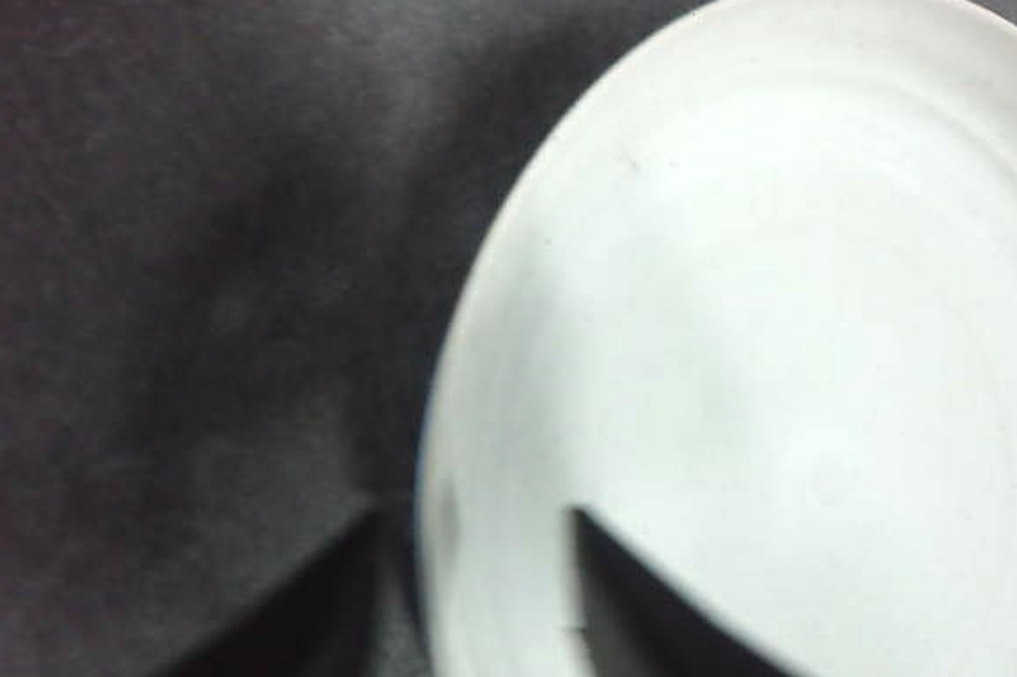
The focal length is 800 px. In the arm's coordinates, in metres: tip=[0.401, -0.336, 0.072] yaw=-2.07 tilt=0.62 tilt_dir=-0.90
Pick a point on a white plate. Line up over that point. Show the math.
White plate: at (743, 326)
Going straight down, the gripper lands at: (448, 527)
Gap right in the picture: about 0.070 m
Gap up in the picture: about 0.043 m
Picture right, in the arm's axes = (cos(yaw), sin(yaw)) = (cos(-2.07), sin(-2.07)) = (-0.479, -0.878)
Picture up, in the arm's axes = (-sin(yaw), cos(yaw)) = (0.878, -0.479)
Move = gap right * picture right + gap up * picture up = 0.070 * (-0.479, -0.878) + 0.043 * (0.878, -0.479) = (0.004, -0.082) m
Goal = tip + move = (0.401, -0.336) + (0.004, -0.082) = (0.405, -0.418) m
Distance to move = sqrt(0.004^2 + (-0.082)^2) = 0.082 m
Already lined up (within 0.02 m)? 0.082 >= 0.02, so no
